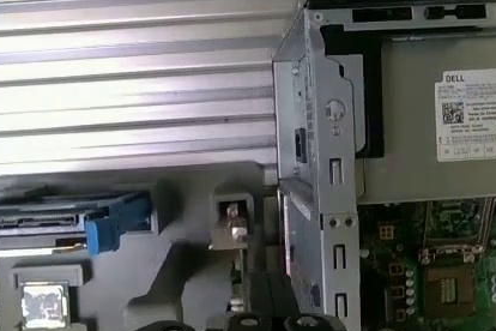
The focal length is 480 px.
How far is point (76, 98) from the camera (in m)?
0.38
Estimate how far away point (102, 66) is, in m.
0.38
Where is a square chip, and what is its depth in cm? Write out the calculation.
Position in the image: (43, 298)
Edge pixels: (46, 282), (46, 329)
Size in pixels = 329 - 282 = 47 px
Actual size ~ 3.7 cm
Depth = focal length * actual size / size in pixels = 480 * 3.7 / 47 = 37.8 cm
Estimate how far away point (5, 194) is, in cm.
34.4
